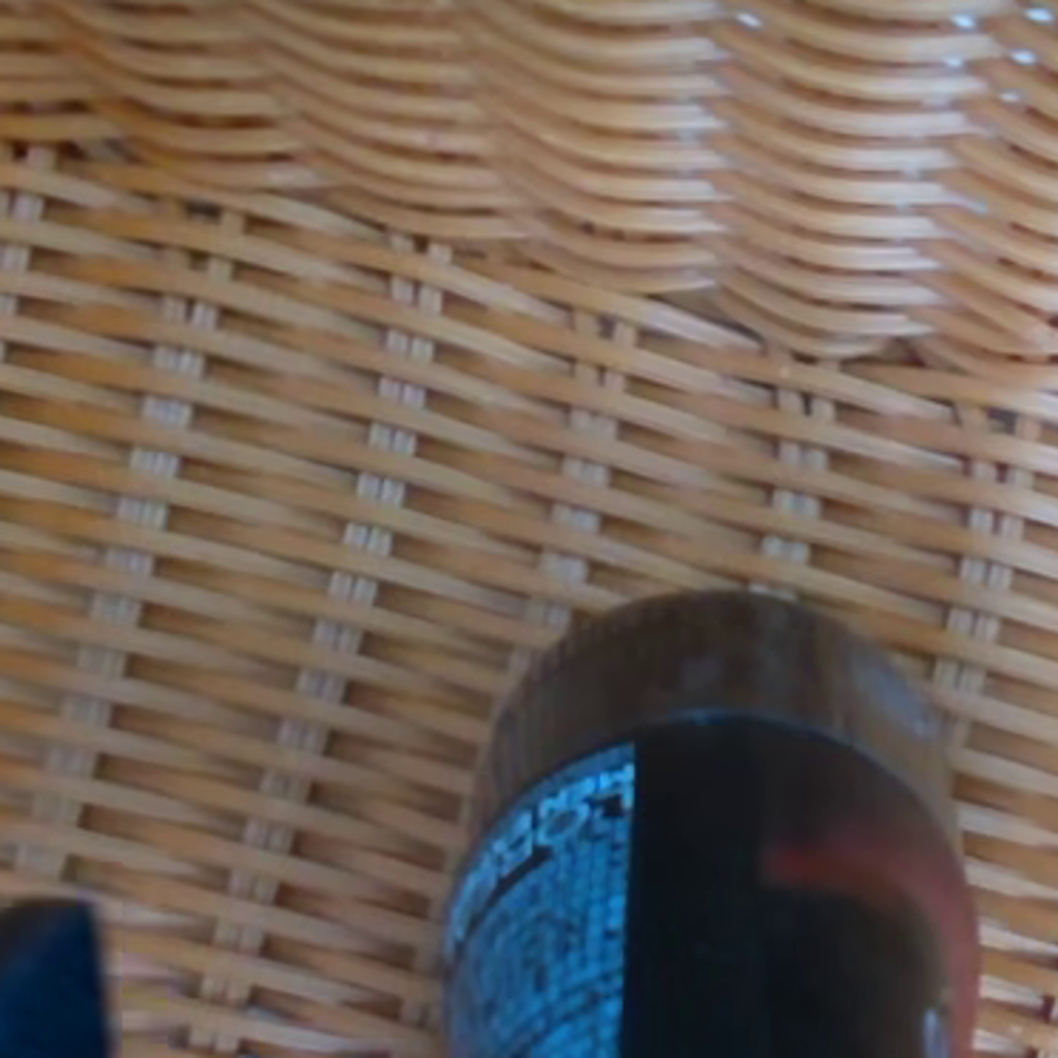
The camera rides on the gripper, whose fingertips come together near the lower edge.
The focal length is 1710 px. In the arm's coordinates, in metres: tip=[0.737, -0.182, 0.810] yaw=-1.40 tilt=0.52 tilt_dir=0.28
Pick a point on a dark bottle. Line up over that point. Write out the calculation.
Dark bottle: pixel (775, 866)
Going straight down, the gripper lands at: (776, 1039)
Gap right in the picture: about 0.000 m
Gap up in the picture: about 0.011 m
Picture right, in the arm's axes = (cos(yaw), sin(yaw)) = (cos(-1.40), sin(-1.40)) = (0.170, -0.985)
Picture up, in the arm's axes = (-sin(yaw), cos(yaw)) = (0.985, 0.170)
Move = gap right * picture right + gap up * picture up = 0.000 * (0.170, -0.985) + 0.011 * (0.985, 0.170) = (0.011, 0.002) m
Target = tip + move = (0.737, -0.182) + (0.011, 0.002) = (0.748, -0.180) m
Distance to move = sqrt(0.011^2 + 0.002^2) = 0.011 m
Lined up already (within 0.02 m)? 0.011 < 0.02, so yes
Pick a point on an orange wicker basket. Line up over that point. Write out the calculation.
Orange wicker basket: pixel (337, 297)
Going straight down, the gripper lands at: (776, 1039)
Gap right in the picture: about -0.051 m
Gap up in the picture: about 0.075 m
Picture right, in the arm's axes = (cos(yaw), sin(yaw)) = (cos(-1.40), sin(-1.40)) = (0.170, -0.985)
Picture up, in the arm's axes = (-sin(yaw), cos(yaw)) = (0.985, 0.170)
Move = gap right * picture right + gap up * picture up = -0.051 * (0.170, -0.985) + 0.075 * (0.985, 0.170) = (0.065, 0.063) m
Target = tip + move = (0.737, -0.182) + (0.065, 0.063) = (0.802, -0.119) m
Distance to move = sqrt(0.065^2 + 0.063^2) = 0.091 m
Lined up already (within 0.02 m)? 0.091 >= 0.02, so no
